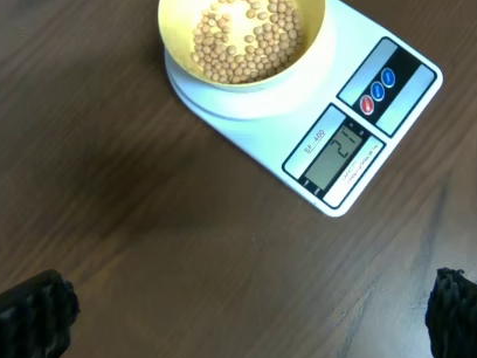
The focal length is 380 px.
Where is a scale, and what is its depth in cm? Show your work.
Pixel: (323, 125)
Opposite edges: (243, 150), (350, 7)
Span in pixels = sqrt((350 - 243)**2 + (150 - 7)**2) = 179 px
Real span ~ 15.1 cm
Distance = focal length * real span / span in pixels = 380 * 15.1 / 179 = 32.1 cm
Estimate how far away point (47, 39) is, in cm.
37.4
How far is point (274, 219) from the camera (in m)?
0.312
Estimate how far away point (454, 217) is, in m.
0.297
